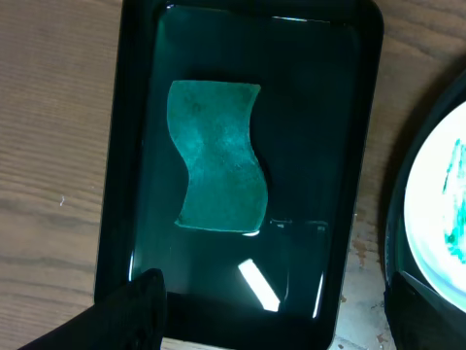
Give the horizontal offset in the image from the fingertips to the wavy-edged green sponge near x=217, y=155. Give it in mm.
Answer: 45 millimetres left
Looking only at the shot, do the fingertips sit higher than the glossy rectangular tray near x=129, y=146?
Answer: no
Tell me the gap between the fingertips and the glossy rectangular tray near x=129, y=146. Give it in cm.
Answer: 21 centimetres
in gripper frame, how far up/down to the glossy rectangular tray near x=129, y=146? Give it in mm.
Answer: 21 millimetres down
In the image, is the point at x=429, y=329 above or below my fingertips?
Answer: below
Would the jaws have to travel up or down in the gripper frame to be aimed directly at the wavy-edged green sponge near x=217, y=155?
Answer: down
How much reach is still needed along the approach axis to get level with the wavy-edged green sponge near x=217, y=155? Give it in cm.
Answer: 16 centimetres
